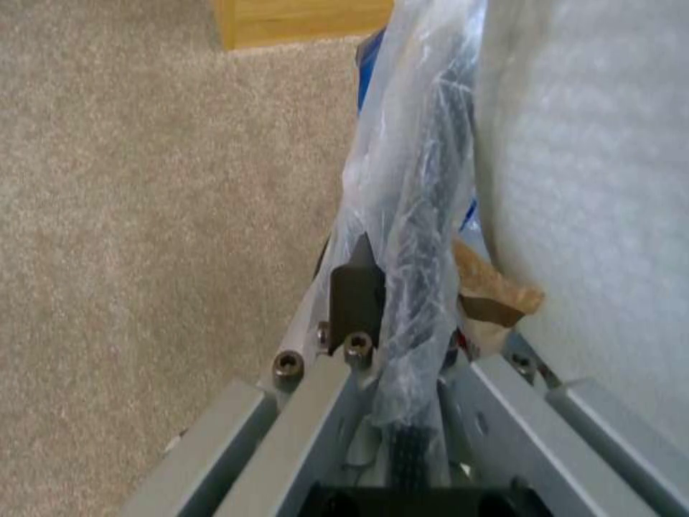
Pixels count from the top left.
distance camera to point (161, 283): 16.4 inches.
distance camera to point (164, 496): 2.4 inches.
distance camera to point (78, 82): 17.5 inches.
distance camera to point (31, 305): 14.6 inches.
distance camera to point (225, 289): 17.5 inches.
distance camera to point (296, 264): 19.0 inches.
